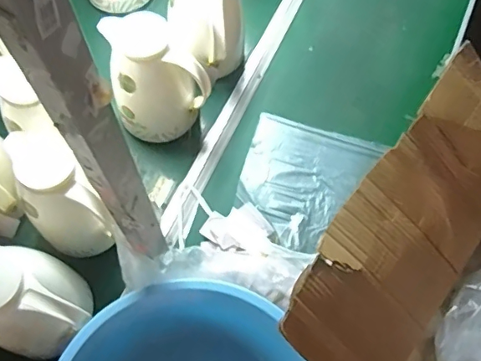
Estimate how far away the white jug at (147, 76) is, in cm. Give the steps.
Edge pixels: (143, 11), (172, 141)
Actual size ≈ 23.1 cm
Size in pixels = √((172 − 143)² + (141 − 11)²) = 133 px
Focal length ≈ 490 px
Distance from the camera = focal length × actual size / size in pixels = 490 × 23.1 / 133 = 85.1 cm
